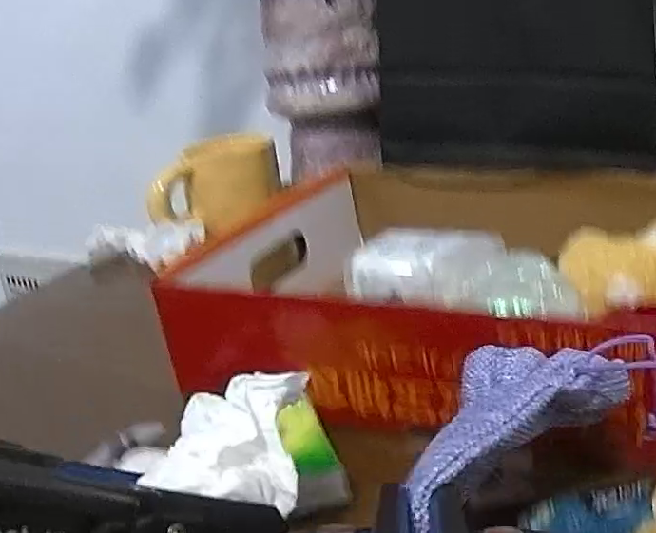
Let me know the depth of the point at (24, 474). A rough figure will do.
4 inches
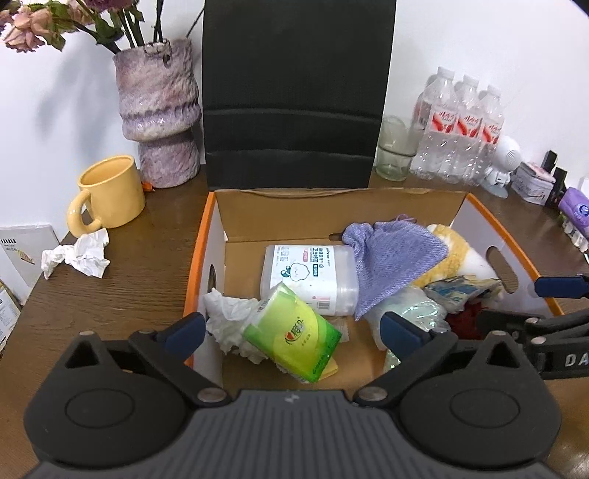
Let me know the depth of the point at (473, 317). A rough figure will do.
8 inches
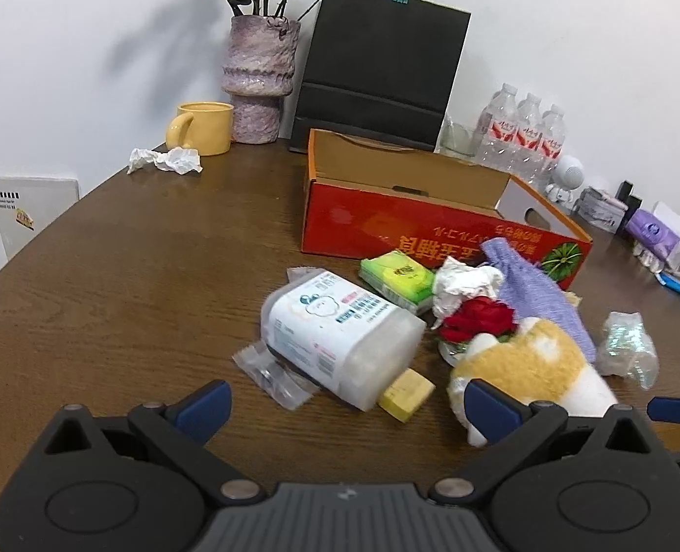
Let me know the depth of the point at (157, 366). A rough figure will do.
8 inches
